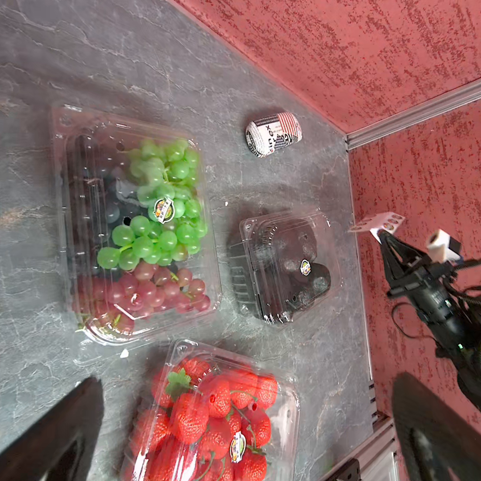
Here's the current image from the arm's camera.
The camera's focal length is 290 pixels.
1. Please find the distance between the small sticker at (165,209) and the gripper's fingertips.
approximately 21.3 cm
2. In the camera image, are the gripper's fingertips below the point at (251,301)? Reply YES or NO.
YES
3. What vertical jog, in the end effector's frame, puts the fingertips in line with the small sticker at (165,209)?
2.9 cm down
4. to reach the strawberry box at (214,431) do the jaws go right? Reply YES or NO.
NO
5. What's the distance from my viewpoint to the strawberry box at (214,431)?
approximately 31.1 cm
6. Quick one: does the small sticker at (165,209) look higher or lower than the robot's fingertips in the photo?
higher
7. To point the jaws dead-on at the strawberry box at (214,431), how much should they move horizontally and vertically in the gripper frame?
3.5 cm to the left, then 23.6 cm down
